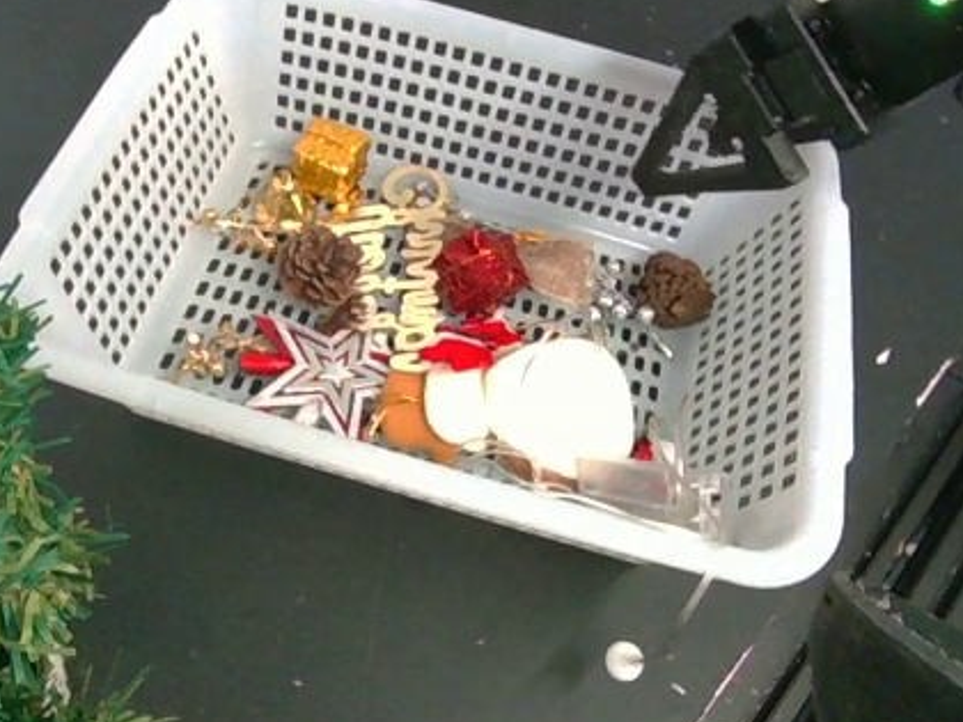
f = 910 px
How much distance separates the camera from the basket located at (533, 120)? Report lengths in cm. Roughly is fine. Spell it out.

fifty centimetres

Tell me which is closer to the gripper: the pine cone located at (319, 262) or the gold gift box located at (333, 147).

the pine cone

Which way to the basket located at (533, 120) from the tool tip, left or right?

right

